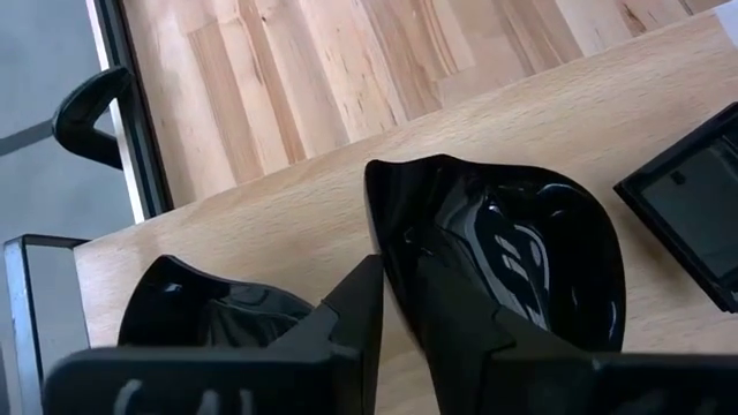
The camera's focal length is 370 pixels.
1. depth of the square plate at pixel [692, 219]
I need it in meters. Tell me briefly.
From the viewpoint of this photo, the square plate at pixel [692, 219] is 0.147 meters away.
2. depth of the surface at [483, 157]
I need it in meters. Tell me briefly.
From the viewpoint of this photo, the surface at [483, 157] is 0.182 meters away.
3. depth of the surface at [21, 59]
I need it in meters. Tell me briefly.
From the viewpoint of this photo, the surface at [21, 59] is 1.496 meters away.
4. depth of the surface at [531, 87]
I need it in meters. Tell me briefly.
From the viewpoint of this photo, the surface at [531, 87] is 0.185 meters away.
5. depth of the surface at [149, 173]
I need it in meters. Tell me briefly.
From the viewpoint of this photo, the surface at [149, 173] is 0.360 meters away.
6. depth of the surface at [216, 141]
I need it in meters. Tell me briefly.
From the viewpoint of this photo, the surface at [216, 141] is 0.371 meters away.
